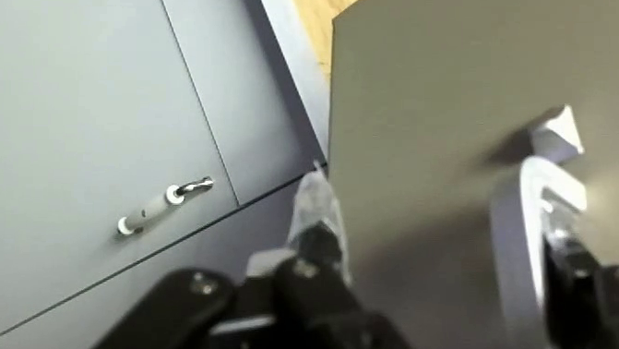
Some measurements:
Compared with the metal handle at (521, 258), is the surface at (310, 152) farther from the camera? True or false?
True
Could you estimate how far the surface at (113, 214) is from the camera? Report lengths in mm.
772 mm
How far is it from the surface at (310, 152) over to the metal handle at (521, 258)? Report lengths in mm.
415 mm
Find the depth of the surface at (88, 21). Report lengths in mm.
748 mm
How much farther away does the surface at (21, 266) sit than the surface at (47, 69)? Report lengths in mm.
133 mm
